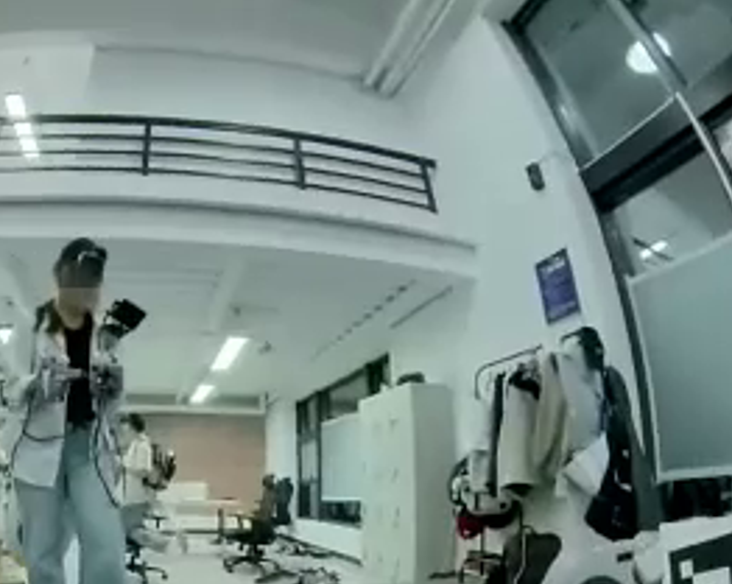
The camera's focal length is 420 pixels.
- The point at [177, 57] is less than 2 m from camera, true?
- no
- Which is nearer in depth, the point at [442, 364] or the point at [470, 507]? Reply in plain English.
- That would be the point at [470, 507].
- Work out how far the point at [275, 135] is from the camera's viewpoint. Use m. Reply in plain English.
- 3.85 m, roughly.
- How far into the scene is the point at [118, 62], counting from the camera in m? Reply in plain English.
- Approximately 3.68 m.
